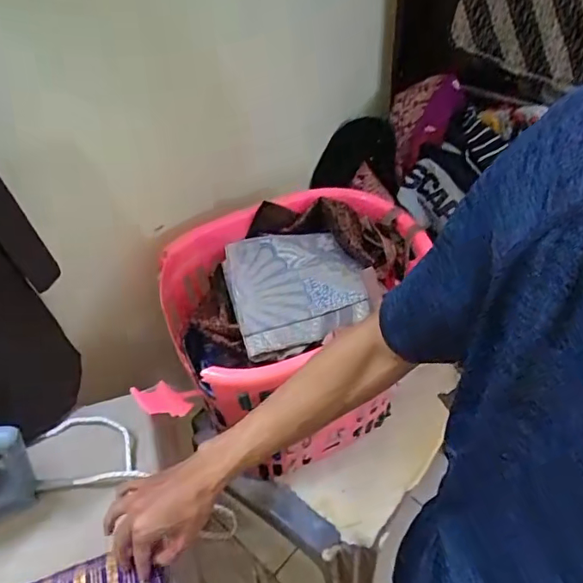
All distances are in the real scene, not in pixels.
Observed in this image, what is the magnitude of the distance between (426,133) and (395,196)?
149 millimetres

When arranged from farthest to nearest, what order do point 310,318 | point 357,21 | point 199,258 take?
1. point 357,21
2. point 199,258
3. point 310,318

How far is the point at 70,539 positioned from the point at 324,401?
1.279 feet

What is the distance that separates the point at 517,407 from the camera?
0.335 m

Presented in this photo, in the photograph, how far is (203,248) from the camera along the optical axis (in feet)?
2.951

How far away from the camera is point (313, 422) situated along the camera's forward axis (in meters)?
0.519

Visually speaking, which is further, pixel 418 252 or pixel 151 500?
pixel 418 252

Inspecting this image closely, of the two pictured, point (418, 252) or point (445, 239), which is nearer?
point (445, 239)

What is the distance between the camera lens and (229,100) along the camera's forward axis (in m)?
1.002

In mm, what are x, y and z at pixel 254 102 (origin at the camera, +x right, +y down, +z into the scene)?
(-75, -381, 1048)

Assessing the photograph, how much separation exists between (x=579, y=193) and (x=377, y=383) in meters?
0.286

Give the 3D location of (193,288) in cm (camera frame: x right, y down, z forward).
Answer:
(-17.3, -0.5, 91.5)

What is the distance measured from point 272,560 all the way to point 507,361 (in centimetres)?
120.6

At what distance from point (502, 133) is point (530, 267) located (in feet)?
2.864

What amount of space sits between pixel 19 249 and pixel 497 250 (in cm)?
57.5

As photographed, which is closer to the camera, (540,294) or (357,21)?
(540,294)

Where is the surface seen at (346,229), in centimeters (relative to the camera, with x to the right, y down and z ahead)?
(9.4, -10.6, 88.1)

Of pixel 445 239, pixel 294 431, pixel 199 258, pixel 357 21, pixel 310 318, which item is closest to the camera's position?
pixel 445 239

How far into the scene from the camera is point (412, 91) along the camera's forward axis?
45.68 inches

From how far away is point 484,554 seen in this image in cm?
40.2

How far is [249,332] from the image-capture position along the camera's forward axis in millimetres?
806

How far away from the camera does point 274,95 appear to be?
1.060m

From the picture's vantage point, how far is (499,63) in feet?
3.566
